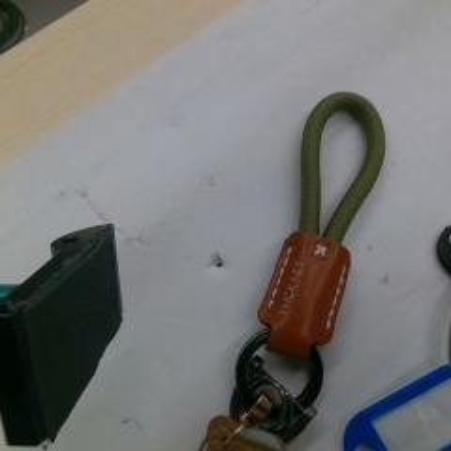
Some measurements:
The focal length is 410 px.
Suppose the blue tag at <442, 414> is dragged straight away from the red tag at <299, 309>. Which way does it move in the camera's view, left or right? Right
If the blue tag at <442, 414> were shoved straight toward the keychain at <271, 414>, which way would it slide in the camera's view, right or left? Left
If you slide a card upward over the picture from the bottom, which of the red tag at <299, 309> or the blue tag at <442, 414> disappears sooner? The blue tag
